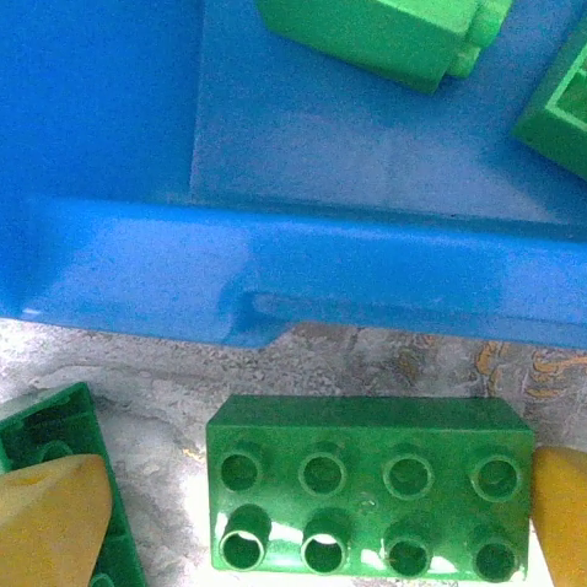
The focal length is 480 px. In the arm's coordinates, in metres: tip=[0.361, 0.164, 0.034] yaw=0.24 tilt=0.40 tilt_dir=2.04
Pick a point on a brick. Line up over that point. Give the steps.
Brick: pixel (367, 483)
Going straight down, the gripper lands at: (319, 474)
Error right in the picture: about 0.009 m
Error up in the picture: about -0.001 m
Picture right, in the arm's axes = (cos(yaw), sin(yaw)) = (cos(0.24), sin(0.24)) = (0.971, 0.238)
Picture up, in the arm's axes = (-sin(yaw), cos(yaw)) = (-0.238, 0.971)
Move = error right * picture right + error up * picture up = 0.009 * (0.971, 0.238) + (-0.001) * (-0.238, 0.971) = (0.009, 0.001) m
Goal = tip + move = (0.361, 0.164) + (0.009, 0.001) = (0.370, 0.165) m
Distance to move = sqrt(0.009^2 + 0.001^2) = 0.009 m
Lined up already (within 0.02 m)? 0.009 < 0.02, so yes
